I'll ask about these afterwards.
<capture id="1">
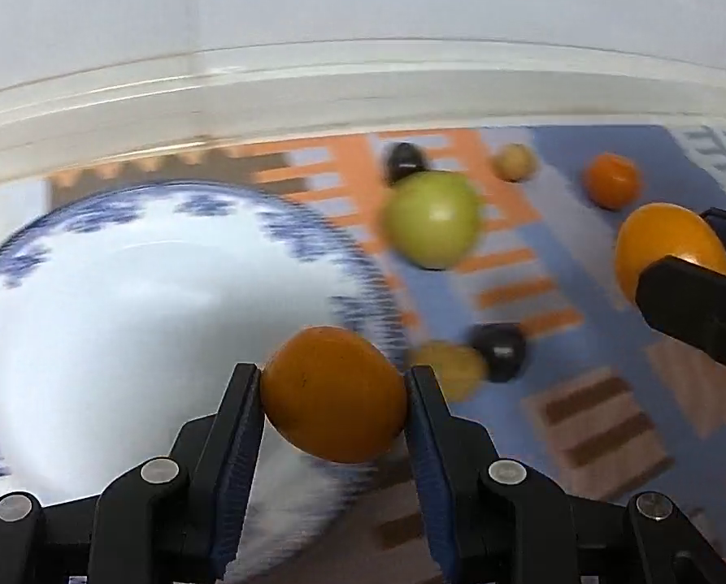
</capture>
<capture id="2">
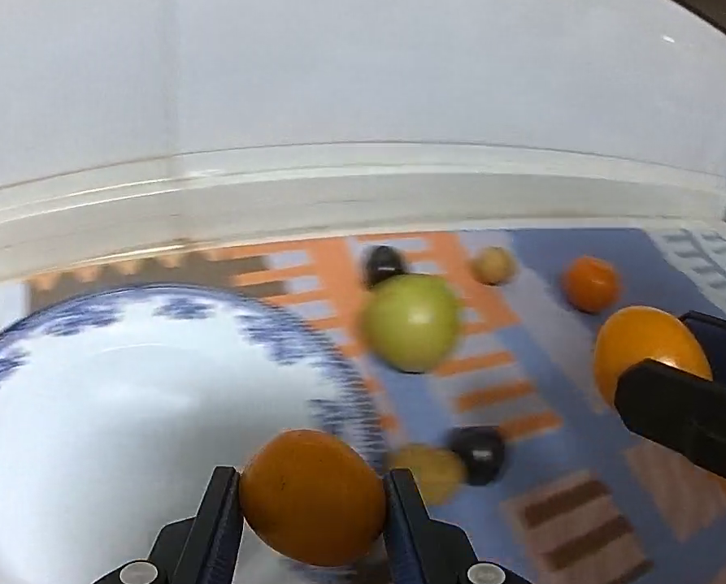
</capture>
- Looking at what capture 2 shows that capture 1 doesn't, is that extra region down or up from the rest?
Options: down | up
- up
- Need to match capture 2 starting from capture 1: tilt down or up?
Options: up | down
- up
